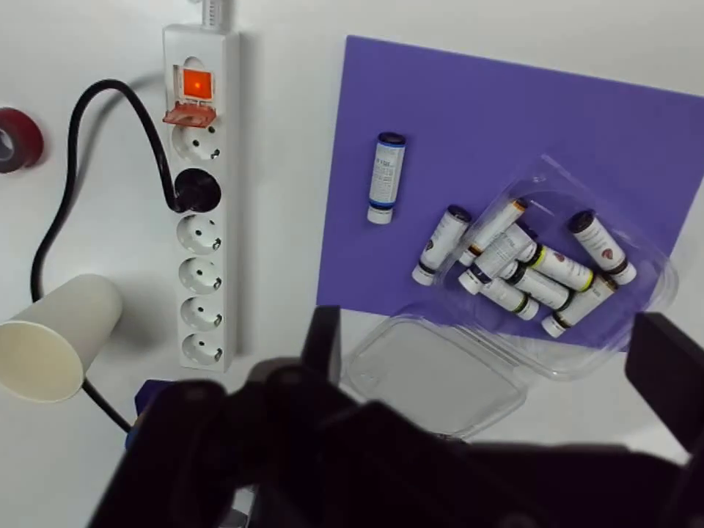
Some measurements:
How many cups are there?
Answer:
One
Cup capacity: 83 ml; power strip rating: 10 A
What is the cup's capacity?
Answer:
83 ml
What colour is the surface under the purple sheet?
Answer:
White
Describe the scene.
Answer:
A white surface holds a power strip with a black cable plugged in, a pale cup and a roll of red tape. Beside them is a purple sheet with an open clear plastic container full of small labelled tubes, and one more tube lying apart. Dark gripper parts fill the bottom of the view.
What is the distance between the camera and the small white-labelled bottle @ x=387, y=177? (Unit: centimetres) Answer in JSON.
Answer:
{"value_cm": 46.0}
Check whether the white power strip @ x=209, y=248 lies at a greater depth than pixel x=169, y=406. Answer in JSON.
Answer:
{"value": true}
